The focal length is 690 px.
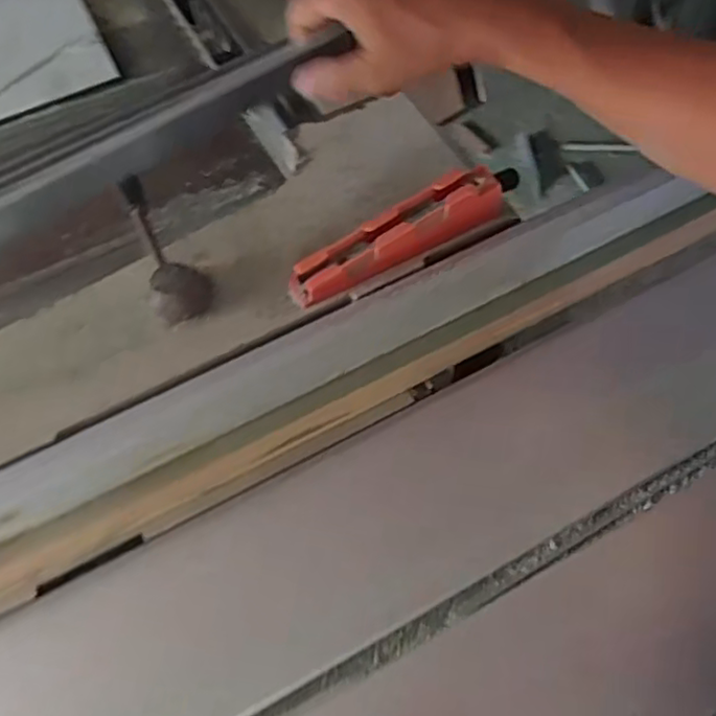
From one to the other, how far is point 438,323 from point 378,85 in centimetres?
19.3

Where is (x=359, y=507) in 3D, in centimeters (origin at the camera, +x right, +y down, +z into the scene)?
(0.1, 11.7, 54.2)

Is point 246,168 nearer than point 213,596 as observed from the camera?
No

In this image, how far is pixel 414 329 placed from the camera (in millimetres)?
531

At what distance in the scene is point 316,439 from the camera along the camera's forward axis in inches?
21.35

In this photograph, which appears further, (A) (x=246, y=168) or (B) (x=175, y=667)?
(A) (x=246, y=168)

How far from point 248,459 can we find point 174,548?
8.4 cm

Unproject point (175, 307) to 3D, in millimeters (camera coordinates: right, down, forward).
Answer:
(-142, -39, 538)

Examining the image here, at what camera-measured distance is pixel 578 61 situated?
0.376 metres

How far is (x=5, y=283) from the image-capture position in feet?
2.095

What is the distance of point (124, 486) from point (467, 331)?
28.5 centimetres

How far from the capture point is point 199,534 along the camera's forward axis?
0.515 meters

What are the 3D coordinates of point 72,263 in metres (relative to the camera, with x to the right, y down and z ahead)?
(-0.266, -0.088, 0.645)

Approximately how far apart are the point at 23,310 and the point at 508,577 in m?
0.480

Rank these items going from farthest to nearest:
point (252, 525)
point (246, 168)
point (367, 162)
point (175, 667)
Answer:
point (246, 168)
point (367, 162)
point (252, 525)
point (175, 667)

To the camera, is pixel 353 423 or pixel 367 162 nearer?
pixel 353 423

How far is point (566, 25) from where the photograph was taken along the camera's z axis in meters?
0.373

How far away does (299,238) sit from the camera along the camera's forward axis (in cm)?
58.9

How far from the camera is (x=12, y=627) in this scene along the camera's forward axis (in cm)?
48.7

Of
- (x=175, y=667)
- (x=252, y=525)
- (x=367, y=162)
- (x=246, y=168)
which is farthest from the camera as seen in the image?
(x=246, y=168)

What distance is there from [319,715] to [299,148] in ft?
1.545

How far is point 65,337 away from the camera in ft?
1.795

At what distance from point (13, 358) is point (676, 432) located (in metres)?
0.530
